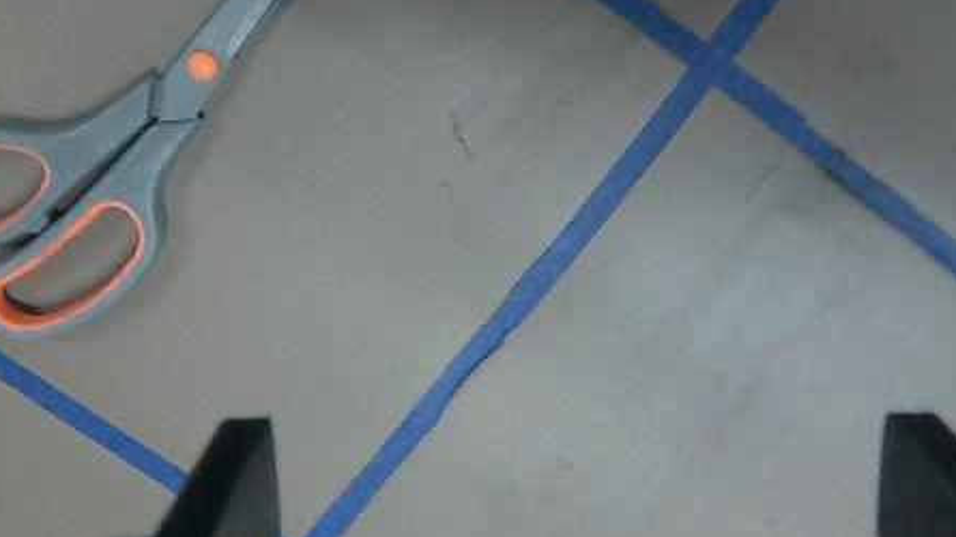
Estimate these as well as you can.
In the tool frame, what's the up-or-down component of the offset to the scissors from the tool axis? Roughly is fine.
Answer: Up: 9 millimetres.
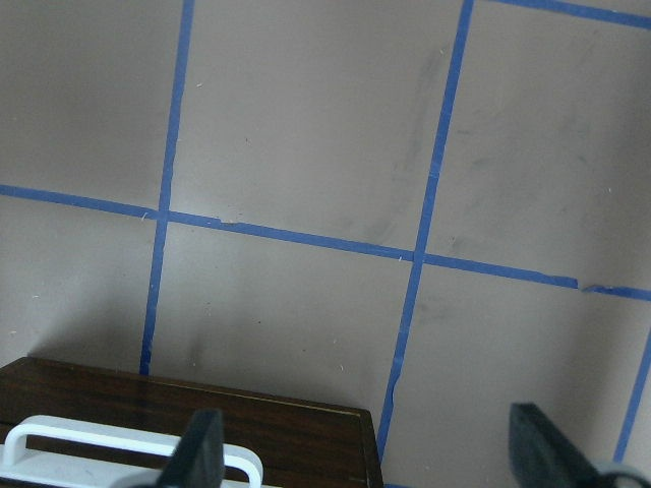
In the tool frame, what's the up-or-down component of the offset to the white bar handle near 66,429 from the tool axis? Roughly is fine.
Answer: Down: 73 millimetres.
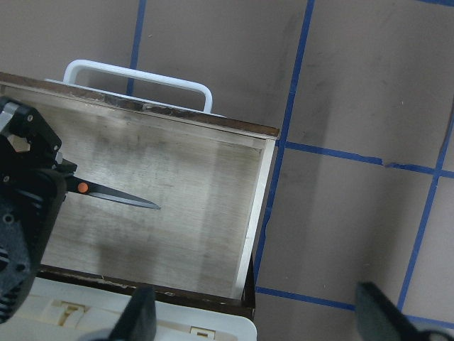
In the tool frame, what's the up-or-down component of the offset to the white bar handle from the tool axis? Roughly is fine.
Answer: Up: 152 millimetres.
